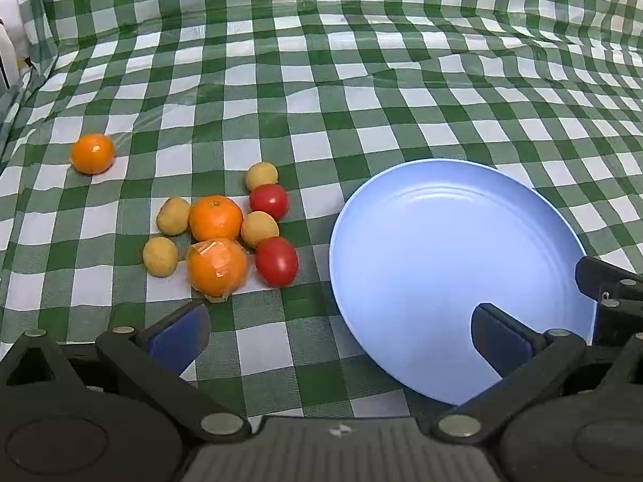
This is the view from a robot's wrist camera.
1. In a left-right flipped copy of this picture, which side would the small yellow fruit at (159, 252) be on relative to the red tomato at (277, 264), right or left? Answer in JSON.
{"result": "right"}
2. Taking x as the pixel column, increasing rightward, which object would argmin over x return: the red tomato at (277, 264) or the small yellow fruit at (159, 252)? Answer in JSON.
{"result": "the small yellow fruit"}
